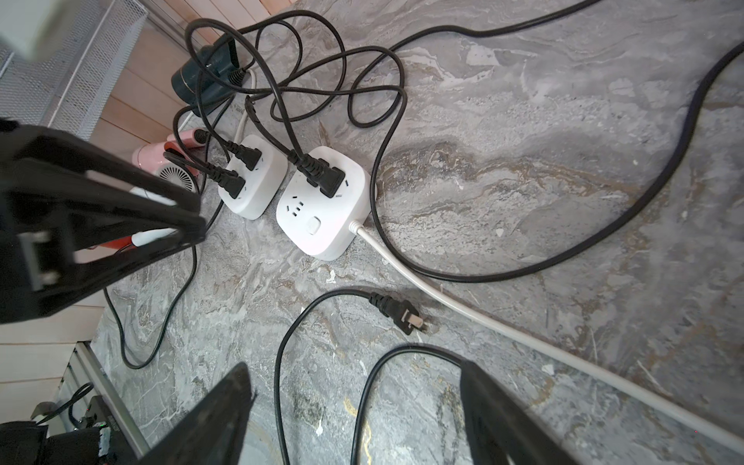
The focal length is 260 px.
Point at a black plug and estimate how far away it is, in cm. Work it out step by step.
Pixel: (401, 310)
Edges: (381, 295), (420, 328)
Size in pixels = √((420 - 381)² + (328 - 295)²) = 51 px
True size ≈ 3.9 cm
Depth = focal length · true size / size in pixels = 260 · 3.9 / 51 = 19.9 cm
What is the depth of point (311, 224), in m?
0.260
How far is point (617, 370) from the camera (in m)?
0.146
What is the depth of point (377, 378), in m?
0.215
